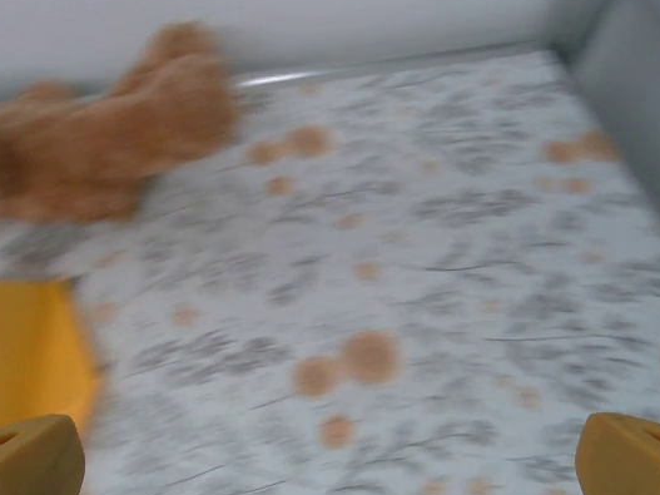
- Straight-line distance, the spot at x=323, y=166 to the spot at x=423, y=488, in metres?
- 0.262 metres
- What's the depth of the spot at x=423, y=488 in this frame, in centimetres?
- 29.8 centimetres
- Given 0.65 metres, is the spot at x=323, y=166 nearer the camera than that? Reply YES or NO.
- YES
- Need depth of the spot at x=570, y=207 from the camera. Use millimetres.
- 412 millimetres
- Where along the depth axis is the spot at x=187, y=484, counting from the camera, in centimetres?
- 29.6 centimetres
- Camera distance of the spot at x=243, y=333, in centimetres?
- 34.8 centimetres
